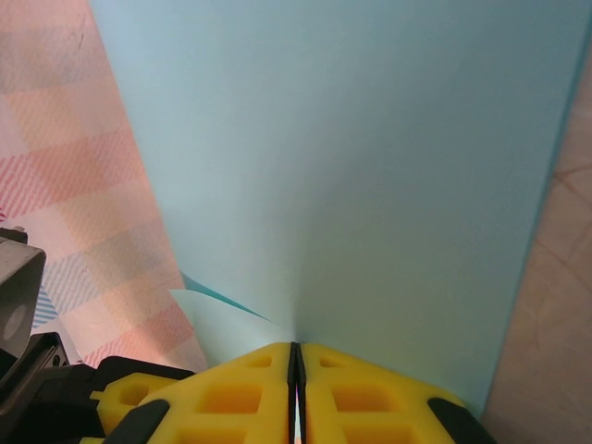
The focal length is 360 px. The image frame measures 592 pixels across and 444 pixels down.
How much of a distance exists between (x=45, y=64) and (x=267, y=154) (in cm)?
12.6

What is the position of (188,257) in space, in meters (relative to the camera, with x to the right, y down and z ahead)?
(-0.034, 0.011, 0.119)

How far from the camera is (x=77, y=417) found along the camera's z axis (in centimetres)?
12.4

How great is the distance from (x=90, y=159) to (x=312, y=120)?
12.6cm

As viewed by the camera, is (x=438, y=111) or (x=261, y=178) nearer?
(x=438, y=111)

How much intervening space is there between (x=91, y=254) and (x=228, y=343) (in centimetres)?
14.3

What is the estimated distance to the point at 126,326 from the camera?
0.236m

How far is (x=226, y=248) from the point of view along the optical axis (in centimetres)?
9.8

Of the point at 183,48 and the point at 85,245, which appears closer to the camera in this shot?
the point at 183,48

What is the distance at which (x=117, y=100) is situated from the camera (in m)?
0.110

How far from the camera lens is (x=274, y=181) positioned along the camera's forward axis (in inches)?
2.89

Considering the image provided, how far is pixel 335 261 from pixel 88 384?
0.115 meters

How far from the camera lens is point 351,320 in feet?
0.244

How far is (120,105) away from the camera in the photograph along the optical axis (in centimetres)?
11.0

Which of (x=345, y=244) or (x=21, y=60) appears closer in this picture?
(x=345, y=244)

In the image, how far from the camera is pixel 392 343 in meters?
0.069

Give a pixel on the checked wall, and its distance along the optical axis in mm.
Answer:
(65, 185), 199 mm

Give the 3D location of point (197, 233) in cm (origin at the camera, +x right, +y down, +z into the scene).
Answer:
(-2.8, 0.3, 10.7)
